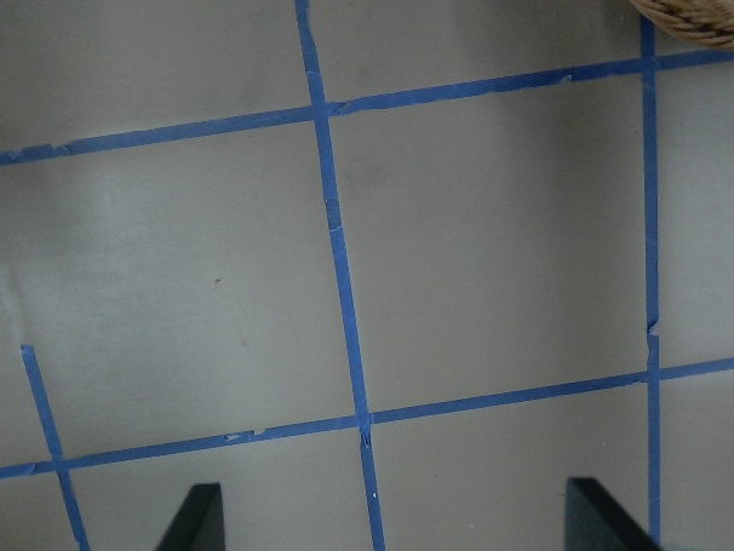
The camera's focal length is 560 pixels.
- Which side would I find the wicker basket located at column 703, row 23 on relative to my fingers, left or right?
a. left b. right
- b. right
- Determine if the end effector, advanced 10 cm along its pointing direction, would still be short of the wicker basket.
a. No b. Yes
- b. Yes
- The wicker basket: how far above or below the gripper axis, as the wrist camera sees it?
a. 19.5 cm up b. 19.5 cm down
- a. 19.5 cm up
